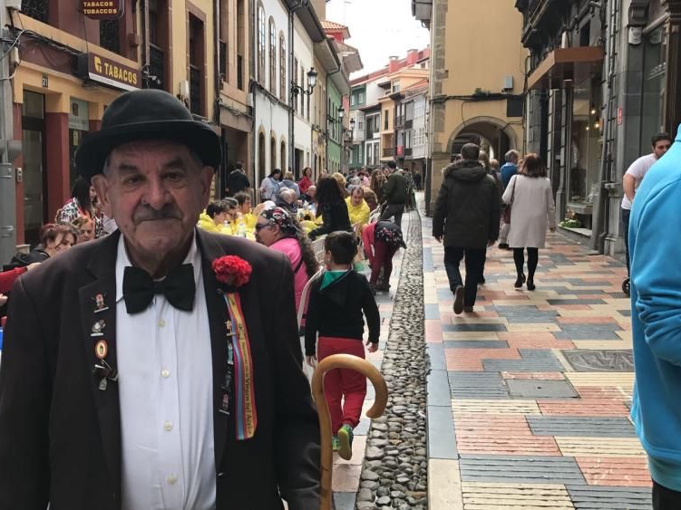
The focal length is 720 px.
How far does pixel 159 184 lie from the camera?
1.75 meters

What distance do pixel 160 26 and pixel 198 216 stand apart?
14.8 m

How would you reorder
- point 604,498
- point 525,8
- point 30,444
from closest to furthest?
1. point 30,444
2. point 604,498
3. point 525,8

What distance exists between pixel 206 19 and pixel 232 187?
4556mm

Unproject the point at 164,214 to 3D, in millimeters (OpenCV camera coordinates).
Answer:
(-432, -100, 1749)

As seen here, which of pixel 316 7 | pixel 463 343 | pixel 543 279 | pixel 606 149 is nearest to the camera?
pixel 463 343

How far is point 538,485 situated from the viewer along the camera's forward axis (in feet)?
11.7

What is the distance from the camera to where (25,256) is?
5.72 m

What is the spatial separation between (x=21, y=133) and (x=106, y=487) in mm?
9431

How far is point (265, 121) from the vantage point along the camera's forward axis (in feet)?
81.2

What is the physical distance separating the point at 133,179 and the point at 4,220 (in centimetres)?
846

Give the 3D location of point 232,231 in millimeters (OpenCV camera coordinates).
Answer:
(-1350, -295, 8954)

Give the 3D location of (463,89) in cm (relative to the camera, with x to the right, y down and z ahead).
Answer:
(453, -611, 2676)

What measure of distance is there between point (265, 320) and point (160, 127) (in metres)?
0.54

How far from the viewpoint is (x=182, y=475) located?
1.68m

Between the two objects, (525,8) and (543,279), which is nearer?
(543,279)

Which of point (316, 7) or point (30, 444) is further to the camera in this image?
point (316, 7)

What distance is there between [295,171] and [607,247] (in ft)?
69.3

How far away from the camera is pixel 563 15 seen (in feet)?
60.9

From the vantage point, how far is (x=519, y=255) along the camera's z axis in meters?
9.18

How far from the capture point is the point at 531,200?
8.79m

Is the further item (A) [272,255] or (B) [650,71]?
(B) [650,71]

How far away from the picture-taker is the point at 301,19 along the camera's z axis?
3127 centimetres
